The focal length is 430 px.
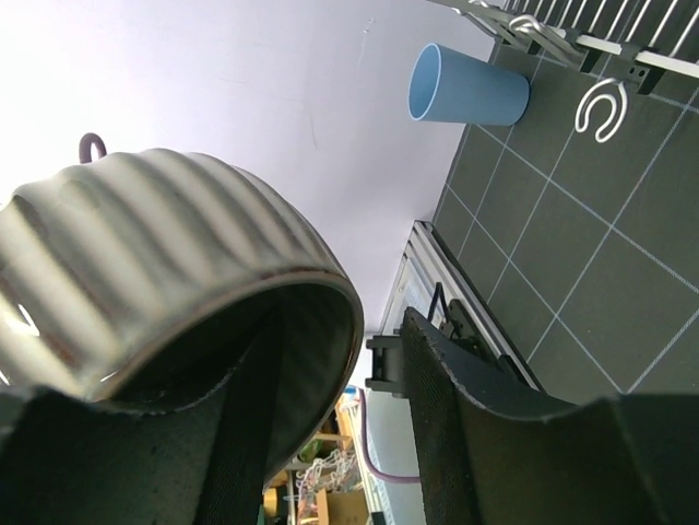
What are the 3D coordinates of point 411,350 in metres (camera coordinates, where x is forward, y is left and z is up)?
(0.129, -0.018, -0.027)

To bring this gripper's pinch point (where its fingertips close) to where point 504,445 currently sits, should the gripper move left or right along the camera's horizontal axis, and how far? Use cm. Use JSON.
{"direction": "right", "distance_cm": 2.3}

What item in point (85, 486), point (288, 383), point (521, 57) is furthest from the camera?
point (521, 57)

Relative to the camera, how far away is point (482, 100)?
49.4 centimetres

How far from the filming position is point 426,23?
0.607m

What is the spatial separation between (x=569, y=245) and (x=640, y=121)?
128mm

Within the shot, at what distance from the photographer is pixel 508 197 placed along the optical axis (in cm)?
54.1

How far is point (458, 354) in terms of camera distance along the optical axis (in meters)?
0.100

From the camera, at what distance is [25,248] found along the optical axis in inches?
3.48

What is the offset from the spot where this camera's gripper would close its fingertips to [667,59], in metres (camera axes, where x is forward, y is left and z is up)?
(0.125, -0.208, 0.149)

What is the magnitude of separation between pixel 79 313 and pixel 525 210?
50.3cm

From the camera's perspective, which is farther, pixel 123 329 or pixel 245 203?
pixel 245 203

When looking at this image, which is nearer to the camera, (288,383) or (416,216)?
(288,383)

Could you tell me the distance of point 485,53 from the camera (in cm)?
63.5

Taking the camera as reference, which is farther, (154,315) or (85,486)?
(154,315)

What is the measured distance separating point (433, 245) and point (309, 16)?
1.296 ft

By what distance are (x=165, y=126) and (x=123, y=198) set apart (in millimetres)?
592

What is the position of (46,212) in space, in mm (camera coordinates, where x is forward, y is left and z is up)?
(94, 68, 11)

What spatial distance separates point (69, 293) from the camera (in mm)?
83

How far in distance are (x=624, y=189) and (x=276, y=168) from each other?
0.485 meters

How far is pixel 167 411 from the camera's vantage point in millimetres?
62

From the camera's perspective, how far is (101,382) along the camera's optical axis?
7.6 centimetres

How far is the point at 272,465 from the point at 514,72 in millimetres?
528

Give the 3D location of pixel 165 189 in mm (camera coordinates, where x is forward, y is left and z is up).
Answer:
(103, 45, 17)

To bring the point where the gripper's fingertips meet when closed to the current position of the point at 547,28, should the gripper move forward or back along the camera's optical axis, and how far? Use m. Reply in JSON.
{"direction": "forward", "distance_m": 0.190}

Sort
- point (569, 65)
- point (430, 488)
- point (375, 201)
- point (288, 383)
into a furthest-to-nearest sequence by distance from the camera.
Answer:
point (375, 201)
point (569, 65)
point (288, 383)
point (430, 488)

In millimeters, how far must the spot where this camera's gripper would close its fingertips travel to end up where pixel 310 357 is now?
24
